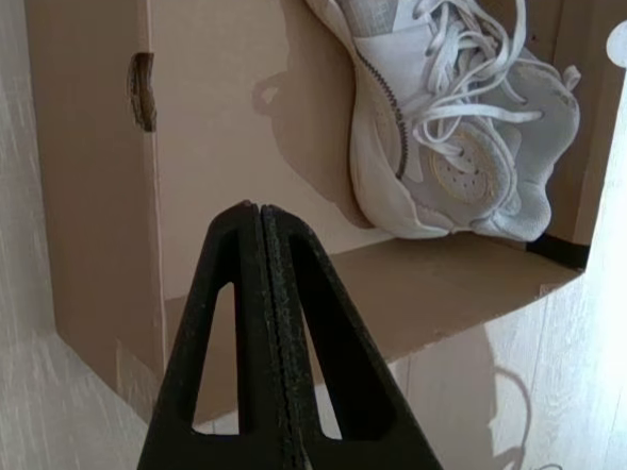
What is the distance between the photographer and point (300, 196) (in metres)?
0.44

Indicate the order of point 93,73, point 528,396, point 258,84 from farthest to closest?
1. point 528,396
2. point 258,84
3. point 93,73

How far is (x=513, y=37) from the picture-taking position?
419mm

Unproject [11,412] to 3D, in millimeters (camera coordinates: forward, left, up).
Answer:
(359, 168, -99)

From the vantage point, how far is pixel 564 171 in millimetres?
452

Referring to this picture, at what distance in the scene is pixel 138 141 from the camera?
249 millimetres

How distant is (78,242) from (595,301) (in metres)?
0.57

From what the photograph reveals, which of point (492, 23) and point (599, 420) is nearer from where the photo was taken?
point (492, 23)

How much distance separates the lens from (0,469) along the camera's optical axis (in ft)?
1.19

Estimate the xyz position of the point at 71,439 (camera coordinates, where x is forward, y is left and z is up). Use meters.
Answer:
(0.389, 0.143, -0.122)

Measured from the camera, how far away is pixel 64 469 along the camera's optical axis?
0.39m

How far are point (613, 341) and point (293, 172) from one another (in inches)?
19.99

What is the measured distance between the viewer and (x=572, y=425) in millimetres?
795

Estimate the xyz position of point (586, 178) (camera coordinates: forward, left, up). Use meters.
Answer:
(0.445, -0.159, 0.034)

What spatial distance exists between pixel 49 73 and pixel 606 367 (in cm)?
69.4

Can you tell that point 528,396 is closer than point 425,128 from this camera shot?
No

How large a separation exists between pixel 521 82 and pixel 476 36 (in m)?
0.04

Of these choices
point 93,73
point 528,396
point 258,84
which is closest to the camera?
point 93,73

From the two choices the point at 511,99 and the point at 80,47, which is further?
the point at 511,99

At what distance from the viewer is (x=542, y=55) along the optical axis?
1.490 feet

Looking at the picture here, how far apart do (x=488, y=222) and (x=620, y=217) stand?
341 millimetres

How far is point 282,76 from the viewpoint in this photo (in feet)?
1.35

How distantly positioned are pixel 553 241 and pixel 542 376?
29.7 cm
